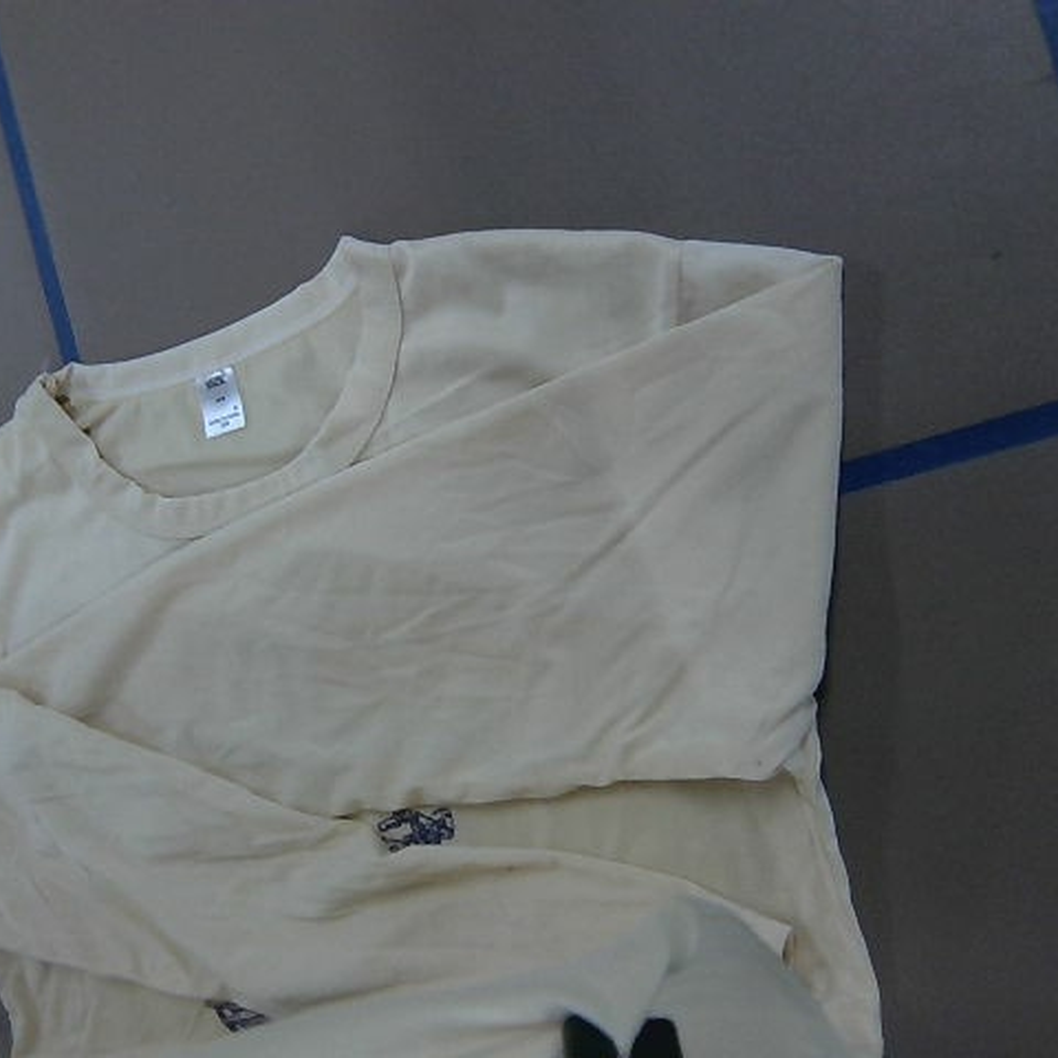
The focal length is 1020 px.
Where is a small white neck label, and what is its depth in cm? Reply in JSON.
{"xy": [223, 408], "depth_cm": 42.0}
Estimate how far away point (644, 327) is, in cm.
34.0
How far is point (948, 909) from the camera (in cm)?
32.3
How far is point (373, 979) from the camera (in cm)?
40.2
